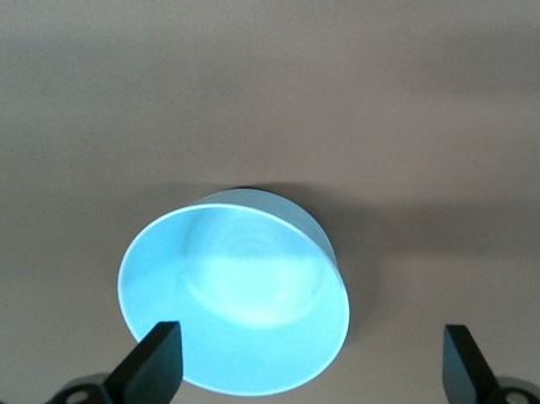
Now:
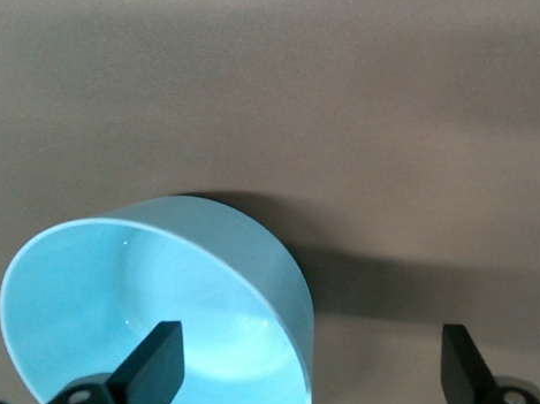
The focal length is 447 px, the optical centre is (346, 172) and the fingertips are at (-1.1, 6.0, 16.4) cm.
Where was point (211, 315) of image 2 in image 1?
[254, 274]
